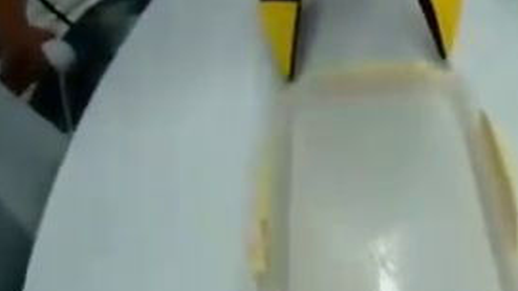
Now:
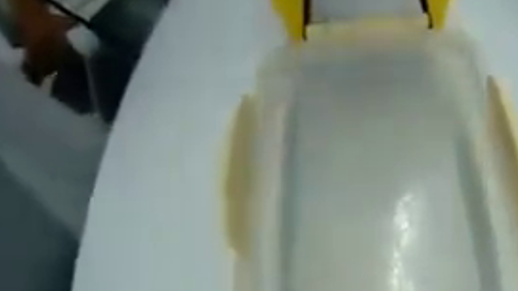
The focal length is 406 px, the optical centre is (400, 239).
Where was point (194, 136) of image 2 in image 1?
[162, 141]
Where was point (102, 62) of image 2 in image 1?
[75, 76]
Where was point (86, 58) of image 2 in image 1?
[61, 73]
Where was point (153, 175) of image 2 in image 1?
[116, 182]
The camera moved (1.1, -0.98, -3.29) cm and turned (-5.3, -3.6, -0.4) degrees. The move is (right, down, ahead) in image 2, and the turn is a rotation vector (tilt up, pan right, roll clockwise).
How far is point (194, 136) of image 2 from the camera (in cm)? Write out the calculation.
Match in image 1: (162, 141)
Lens distortion: too large to triangulate
Estimated depth ≈ 24.2 cm
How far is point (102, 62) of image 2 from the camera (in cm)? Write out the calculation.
Match in image 1: (75, 76)
Lens distortion: too large to triangulate
Estimated depth ≈ 53.2 cm
